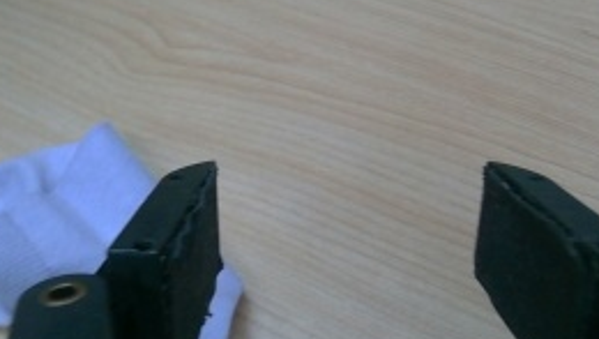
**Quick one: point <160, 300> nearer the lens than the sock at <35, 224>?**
yes

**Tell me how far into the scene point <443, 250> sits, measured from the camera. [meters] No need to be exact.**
I'd estimate 0.18 m.

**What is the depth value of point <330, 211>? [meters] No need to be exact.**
The camera is 0.19 m from point <330, 211>.

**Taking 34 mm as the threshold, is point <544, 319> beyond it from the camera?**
yes

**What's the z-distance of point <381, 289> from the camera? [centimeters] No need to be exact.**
It's about 17 cm away.

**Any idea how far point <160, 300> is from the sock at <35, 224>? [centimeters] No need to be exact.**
It comes to 12 cm.

